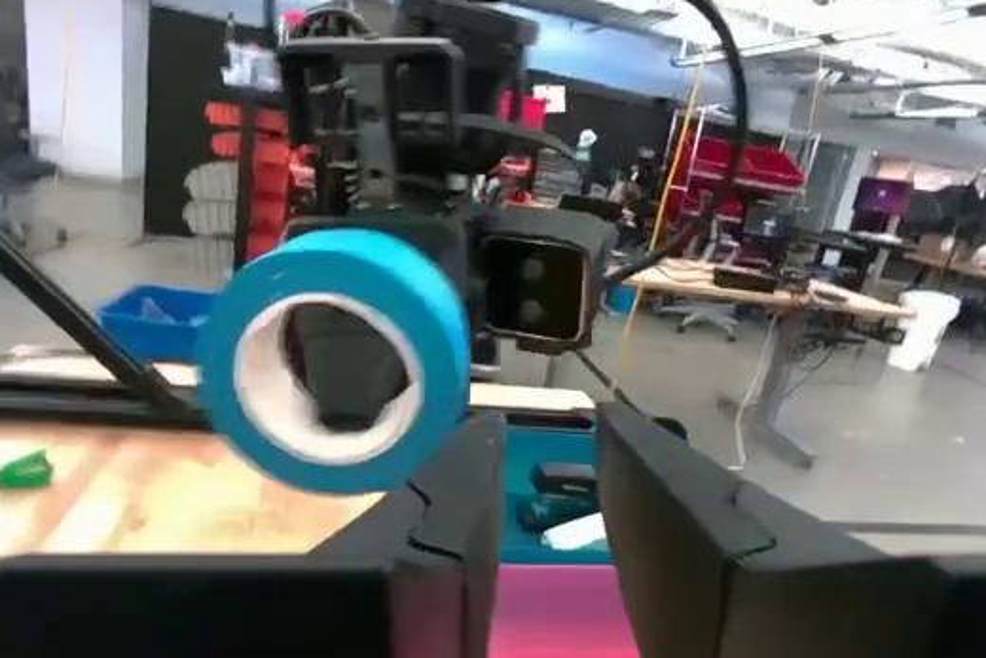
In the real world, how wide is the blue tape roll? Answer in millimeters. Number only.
62
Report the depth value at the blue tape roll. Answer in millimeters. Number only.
131
